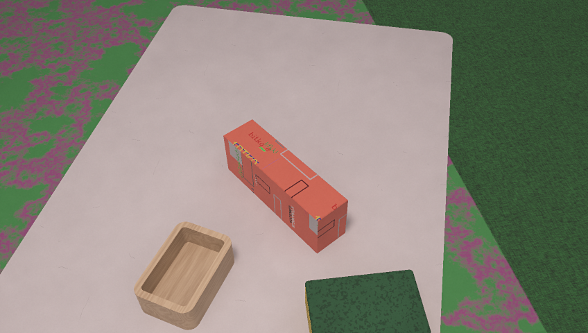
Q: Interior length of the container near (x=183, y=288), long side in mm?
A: 76 mm
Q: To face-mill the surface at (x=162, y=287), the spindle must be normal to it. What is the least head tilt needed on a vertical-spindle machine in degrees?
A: 0°
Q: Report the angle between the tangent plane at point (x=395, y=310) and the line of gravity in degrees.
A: 90°
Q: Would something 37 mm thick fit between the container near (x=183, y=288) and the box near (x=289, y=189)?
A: yes
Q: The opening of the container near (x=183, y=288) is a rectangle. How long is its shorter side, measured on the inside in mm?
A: 48 mm
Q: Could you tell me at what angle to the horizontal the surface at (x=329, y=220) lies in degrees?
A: 90°
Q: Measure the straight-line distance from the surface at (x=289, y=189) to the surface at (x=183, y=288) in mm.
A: 139 mm
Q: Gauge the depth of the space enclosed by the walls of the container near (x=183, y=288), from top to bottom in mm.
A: 25 mm
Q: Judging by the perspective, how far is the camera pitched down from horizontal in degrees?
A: 47°
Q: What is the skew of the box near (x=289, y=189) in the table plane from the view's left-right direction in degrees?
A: 50°
